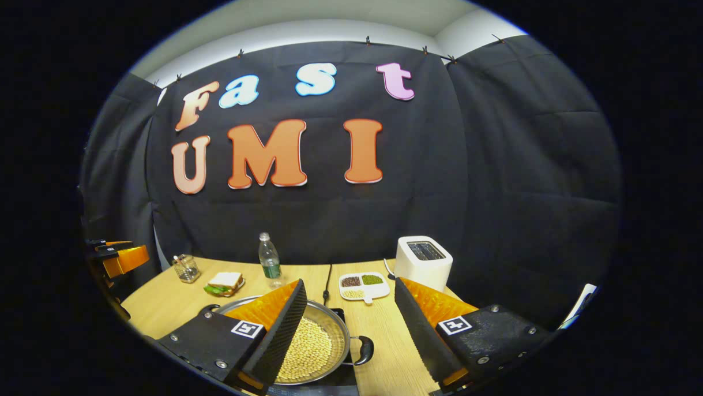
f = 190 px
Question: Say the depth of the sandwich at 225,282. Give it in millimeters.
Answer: Roughly 448mm

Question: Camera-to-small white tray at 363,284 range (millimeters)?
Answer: Roughly 521mm

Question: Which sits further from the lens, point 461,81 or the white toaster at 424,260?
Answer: Point 461,81

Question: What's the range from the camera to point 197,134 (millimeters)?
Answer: Roughly 618mm

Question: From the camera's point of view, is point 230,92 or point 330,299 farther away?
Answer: Point 230,92

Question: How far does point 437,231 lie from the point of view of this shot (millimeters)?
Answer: Roughly 843mm

